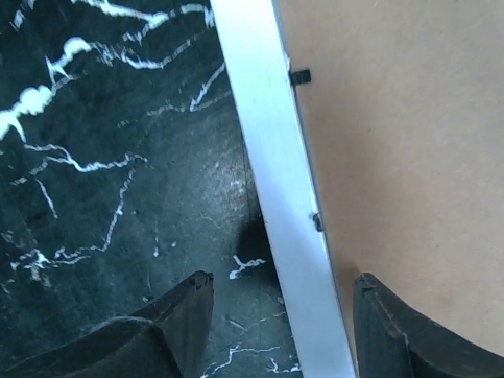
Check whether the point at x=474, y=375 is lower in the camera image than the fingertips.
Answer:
Yes.
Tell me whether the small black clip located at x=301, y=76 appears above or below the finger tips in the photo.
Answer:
In the photo, the small black clip located at x=301, y=76 is above the finger tips.
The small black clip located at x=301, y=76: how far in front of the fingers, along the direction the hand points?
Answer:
Something like 5.8cm.
